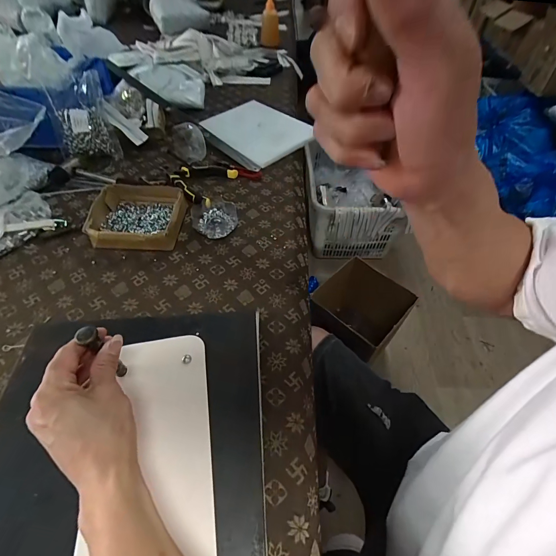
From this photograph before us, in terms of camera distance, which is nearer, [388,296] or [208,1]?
[388,296]

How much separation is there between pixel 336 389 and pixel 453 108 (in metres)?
0.447

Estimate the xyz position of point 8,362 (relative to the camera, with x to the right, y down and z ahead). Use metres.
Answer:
(-0.333, 0.104, 0.384)

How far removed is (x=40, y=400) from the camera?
25.9 cm

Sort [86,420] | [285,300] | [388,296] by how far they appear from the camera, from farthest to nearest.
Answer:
[388,296]
[285,300]
[86,420]

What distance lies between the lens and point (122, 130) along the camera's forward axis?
659 millimetres

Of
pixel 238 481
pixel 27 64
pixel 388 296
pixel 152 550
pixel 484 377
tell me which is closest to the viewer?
pixel 152 550

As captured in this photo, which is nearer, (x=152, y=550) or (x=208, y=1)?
(x=152, y=550)

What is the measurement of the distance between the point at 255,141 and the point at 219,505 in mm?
718

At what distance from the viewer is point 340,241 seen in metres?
1.391

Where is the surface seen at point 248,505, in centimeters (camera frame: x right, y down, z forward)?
(-2.9, 22.3, 30.4)

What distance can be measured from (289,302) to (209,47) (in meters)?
0.847

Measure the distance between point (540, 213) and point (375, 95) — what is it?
171.2cm

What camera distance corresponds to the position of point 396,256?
1.496 meters

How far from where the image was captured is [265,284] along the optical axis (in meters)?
0.470

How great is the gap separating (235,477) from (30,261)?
439 millimetres

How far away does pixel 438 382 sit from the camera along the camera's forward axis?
1.184m

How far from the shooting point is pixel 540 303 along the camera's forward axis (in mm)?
283

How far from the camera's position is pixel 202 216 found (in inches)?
21.36

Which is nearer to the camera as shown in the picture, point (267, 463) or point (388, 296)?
point (267, 463)

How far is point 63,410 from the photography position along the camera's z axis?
0.831ft

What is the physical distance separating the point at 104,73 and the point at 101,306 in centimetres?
62.0

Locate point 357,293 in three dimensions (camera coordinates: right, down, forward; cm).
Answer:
(25.2, 5.0, 98.9)
